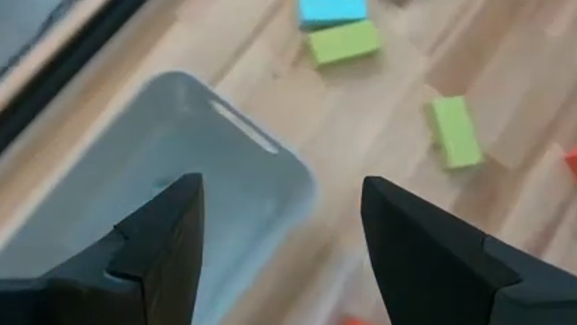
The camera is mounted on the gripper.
How far ahead of your fingertips is the blue block at (x=330, y=6), counting only the way the gripper faces? Tell me briefly.
0.315 m in the pointing direction.
How far ahead of your fingertips is the green block at (x=343, y=42), counting only the way the gripper faces? Tell me briefly.
0.298 m in the pointing direction.
In this wrist-cam shot, is the green block at (x=343, y=42) on the left or the right side of the fingers? Tell me briefly.
Should be right.
The blue block at (x=330, y=6): left or right of the hand? Tell me briefly.
The blue block at (x=330, y=6)? right.
Gripper vs the blue block at (x=330, y=6) in the camera picture: move up or move down to point straight at it? Tell me briefly.
Go up.
